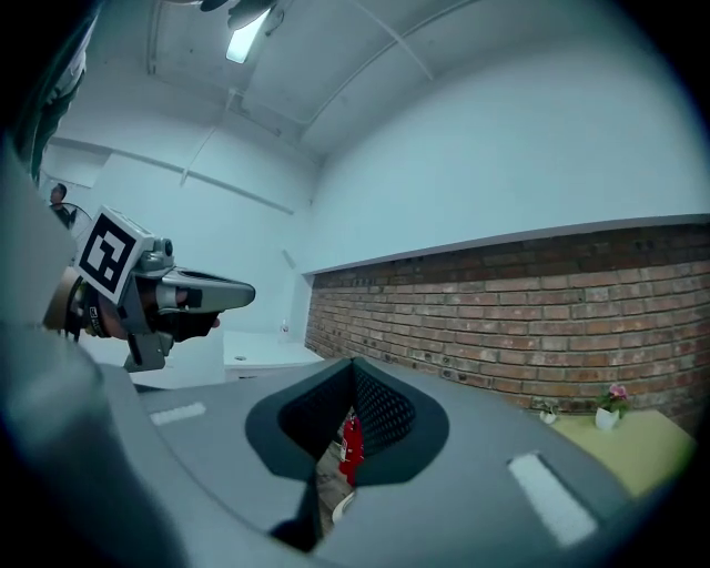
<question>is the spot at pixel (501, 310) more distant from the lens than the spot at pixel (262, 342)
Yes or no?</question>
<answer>no</answer>
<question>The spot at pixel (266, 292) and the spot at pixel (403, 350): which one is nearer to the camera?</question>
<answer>spot at pixel (403, 350)</answer>
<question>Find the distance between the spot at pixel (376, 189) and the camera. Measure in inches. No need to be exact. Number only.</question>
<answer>43</answer>
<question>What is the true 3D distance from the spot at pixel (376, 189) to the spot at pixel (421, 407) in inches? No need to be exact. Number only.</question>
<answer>49</answer>
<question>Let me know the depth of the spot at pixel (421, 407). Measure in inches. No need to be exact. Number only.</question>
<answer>2</answer>
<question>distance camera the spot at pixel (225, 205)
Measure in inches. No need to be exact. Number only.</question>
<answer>50</answer>
